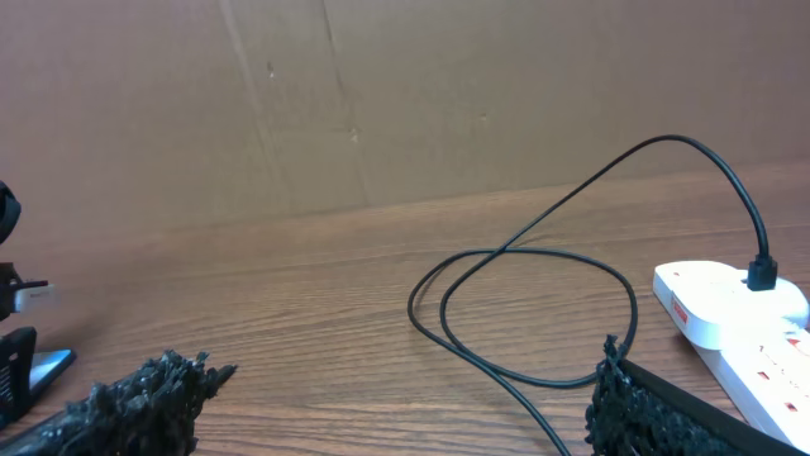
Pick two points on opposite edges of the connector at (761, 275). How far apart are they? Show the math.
Physical span ~ 2.2 cm
Edges: (760, 290), (764, 257)
Apparent span = sqrt((764 - 760)**2 + (290 - 257)**2) = 33 px
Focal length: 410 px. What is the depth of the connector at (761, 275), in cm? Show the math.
Depth = focal length * physical span / apparent span = 410 * 2.2 / 33 = 27.3 cm
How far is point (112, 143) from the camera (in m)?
0.680
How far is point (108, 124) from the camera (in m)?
0.666
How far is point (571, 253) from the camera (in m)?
0.437
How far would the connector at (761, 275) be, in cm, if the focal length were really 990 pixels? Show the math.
Depth = focal length * physical span / apparent span = 990 * 2.2 / 33 = 66.0 cm
